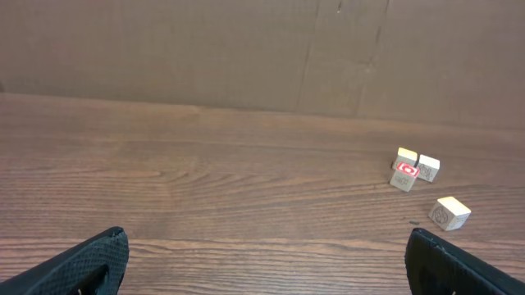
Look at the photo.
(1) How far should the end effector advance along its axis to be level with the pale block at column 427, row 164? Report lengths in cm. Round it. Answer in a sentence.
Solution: Along the tool axis, the pale block at column 427, row 164 sits beyond the tool tip by 31 cm.
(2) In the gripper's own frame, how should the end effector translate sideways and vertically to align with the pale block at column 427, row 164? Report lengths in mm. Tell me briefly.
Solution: You'd move 270 mm to the right and 143 mm down.
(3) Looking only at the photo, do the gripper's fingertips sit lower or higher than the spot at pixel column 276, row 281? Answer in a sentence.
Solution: The gripper's fingertips are higher in the photo.
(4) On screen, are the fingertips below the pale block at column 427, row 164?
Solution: Yes.
